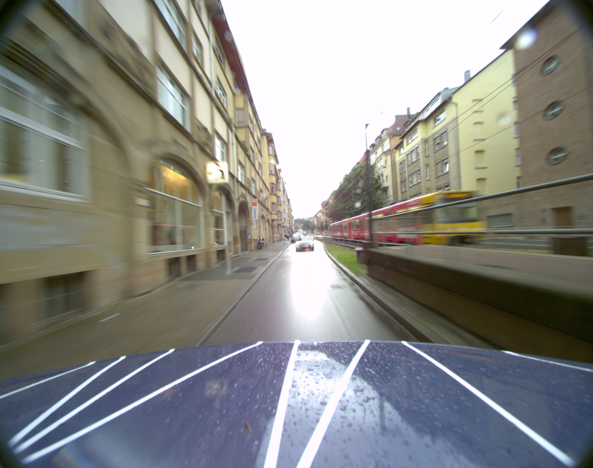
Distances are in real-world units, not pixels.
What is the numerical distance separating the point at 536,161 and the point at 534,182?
163cm

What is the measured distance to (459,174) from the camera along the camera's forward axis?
79.3ft

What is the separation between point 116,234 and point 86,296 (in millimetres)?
1446

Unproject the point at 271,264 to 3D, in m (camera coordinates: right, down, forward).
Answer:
(-1.36, 1.52, 11.04)

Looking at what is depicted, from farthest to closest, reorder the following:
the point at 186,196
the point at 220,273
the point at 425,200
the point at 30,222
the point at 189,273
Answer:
the point at 425,200 > the point at 186,196 > the point at 220,273 > the point at 189,273 > the point at 30,222

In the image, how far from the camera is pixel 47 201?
3.71m

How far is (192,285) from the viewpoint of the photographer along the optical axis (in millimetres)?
6829

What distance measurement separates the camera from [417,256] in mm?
5372

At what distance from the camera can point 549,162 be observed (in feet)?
50.6

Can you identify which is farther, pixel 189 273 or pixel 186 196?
pixel 186 196

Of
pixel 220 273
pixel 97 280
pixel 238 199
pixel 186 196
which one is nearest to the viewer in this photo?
pixel 97 280

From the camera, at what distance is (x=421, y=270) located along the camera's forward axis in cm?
357

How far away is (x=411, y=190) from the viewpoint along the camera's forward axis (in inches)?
1283

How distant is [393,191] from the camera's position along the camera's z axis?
135 feet

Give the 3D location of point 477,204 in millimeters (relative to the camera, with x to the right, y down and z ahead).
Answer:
(8942, -1591, 10357)

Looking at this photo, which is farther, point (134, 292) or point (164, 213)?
point (164, 213)

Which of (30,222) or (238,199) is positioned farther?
(238,199)

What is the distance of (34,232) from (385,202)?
1869 inches

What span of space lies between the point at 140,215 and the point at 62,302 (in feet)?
7.82

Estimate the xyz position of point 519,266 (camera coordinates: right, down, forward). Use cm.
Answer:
(381, 52, 358)

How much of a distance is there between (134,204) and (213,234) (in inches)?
189

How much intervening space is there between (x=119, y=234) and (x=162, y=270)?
1856 millimetres

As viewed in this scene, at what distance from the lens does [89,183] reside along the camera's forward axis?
4.30 metres
